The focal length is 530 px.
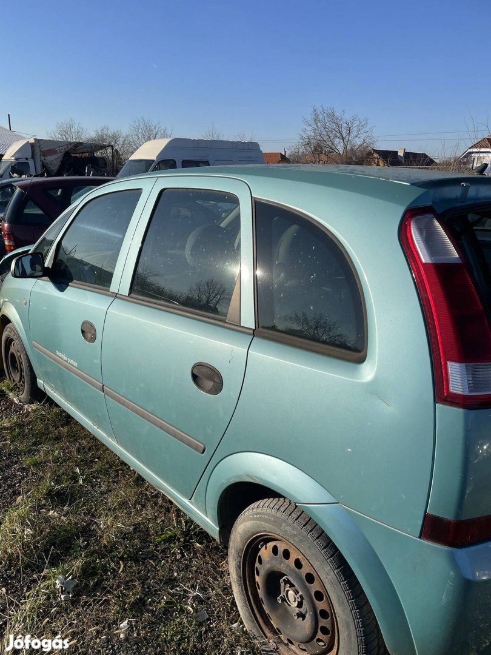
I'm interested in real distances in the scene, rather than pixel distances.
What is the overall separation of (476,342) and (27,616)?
2.07 m

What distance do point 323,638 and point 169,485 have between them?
97 centimetres

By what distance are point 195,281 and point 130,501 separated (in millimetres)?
1436

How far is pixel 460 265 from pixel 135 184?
77.8 inches

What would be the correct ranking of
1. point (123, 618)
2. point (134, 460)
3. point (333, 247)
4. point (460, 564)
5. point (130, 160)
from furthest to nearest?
point (130, 160) > point (134, 460) > point (123, 618) > point (333, 247) > point (460, 564)

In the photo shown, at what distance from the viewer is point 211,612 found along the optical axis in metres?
2.24

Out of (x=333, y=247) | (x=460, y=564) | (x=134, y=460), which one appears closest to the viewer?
(x=460, y=564)

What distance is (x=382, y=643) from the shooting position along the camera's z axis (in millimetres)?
1658

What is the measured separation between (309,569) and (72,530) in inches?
57.7

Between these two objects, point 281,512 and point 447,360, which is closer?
point 447,360

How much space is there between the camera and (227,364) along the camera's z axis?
197 centimetres

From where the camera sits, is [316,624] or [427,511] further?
[316,624]

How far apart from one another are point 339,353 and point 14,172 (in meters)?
25.5

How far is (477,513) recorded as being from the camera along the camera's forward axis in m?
1.39

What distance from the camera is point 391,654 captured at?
1.58 meters

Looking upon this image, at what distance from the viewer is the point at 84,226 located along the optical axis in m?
3.35

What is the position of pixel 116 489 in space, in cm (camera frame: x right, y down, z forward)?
(-77, 96, 313)

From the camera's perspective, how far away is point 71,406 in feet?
11.1

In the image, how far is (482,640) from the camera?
4.79 feet

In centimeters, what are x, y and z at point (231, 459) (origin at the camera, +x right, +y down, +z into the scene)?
(-5, 50, 198)

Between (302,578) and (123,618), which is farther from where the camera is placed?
(123,618)

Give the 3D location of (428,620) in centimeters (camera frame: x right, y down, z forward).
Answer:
(50, 80, 144)

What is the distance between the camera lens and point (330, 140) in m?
32.4
